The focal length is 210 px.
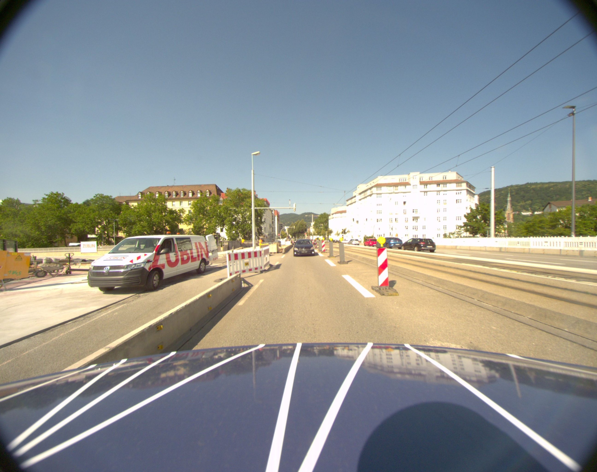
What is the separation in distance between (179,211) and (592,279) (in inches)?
2943

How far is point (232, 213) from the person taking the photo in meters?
54.4

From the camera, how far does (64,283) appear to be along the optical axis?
9.99 metres

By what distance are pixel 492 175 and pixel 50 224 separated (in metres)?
100

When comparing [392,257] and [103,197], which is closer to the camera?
[392,257]

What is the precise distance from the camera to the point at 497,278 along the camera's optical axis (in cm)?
688

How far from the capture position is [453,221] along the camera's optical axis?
68.7 metres

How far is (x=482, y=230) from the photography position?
4945 cm

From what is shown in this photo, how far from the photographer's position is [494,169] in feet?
81.0

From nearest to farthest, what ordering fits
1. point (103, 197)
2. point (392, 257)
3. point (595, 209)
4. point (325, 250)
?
point (392, 257) < point (325, 250) < point (595, 209) < point (103, 197)

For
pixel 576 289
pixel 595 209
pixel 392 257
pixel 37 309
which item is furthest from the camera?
pixel 595 209

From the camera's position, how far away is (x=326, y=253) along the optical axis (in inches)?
781

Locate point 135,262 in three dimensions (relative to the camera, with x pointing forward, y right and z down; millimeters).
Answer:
(6876, -5395, 783)

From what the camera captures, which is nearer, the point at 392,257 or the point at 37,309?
the point at 37,309

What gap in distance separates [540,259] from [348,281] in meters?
15.4

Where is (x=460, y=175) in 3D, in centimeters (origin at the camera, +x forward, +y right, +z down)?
(7419, 5698, -2238)

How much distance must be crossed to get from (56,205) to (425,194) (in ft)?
378

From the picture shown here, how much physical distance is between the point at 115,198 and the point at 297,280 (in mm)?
82713

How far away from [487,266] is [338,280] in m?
7.59

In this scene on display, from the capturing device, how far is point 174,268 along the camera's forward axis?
842 cm

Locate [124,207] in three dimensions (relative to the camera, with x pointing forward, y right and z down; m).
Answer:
(59.55, -49.69, -8.62)

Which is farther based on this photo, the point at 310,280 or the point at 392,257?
the point at 392,257

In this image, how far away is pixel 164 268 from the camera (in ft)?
25.6
